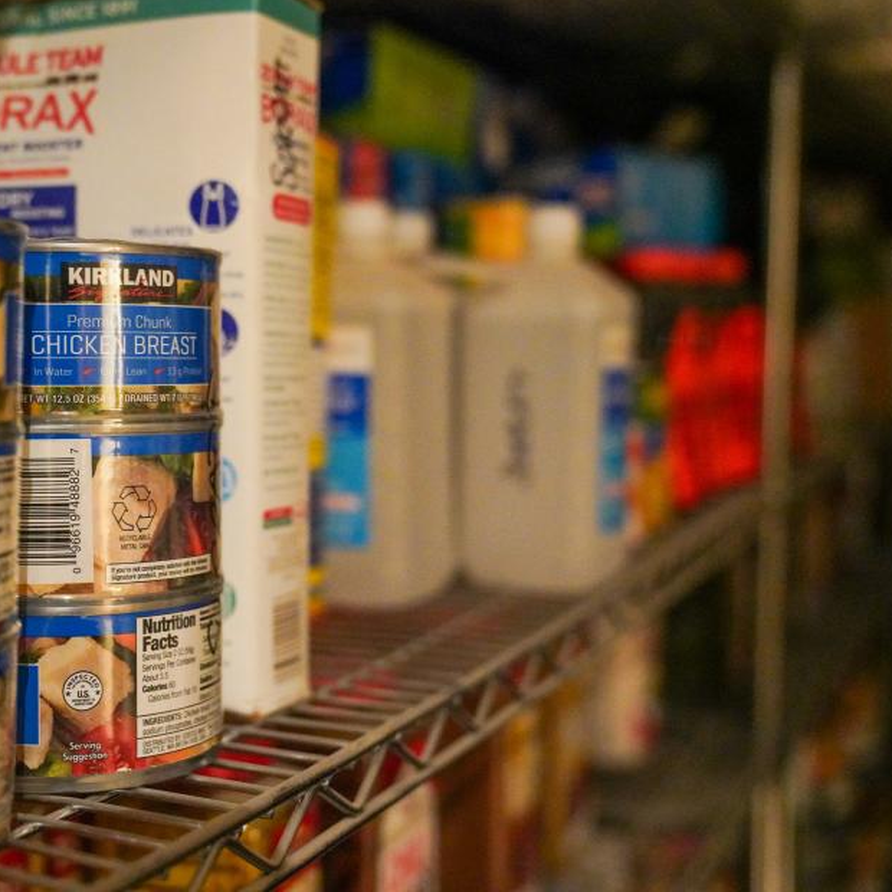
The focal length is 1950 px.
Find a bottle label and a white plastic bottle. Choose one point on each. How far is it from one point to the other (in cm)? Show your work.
Bottle label: pixel (347, 438), depth ≈ 108.0 cm
White plastic bottle: pixel (386, 420), depth ≈ 109.6 cm
Offset in the image plane ≈ 2.4 cm
Depth offset = 109.6 - 108.0 = 1.6 cm
Total distance = sqrt(offset in the image plane^2 + depth offset^2) = sqrt(2.4^2 + 1.6^2) = 2.9 cm
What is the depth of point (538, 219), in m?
1.216
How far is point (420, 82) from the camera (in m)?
1.247
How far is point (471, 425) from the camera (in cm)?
119.9
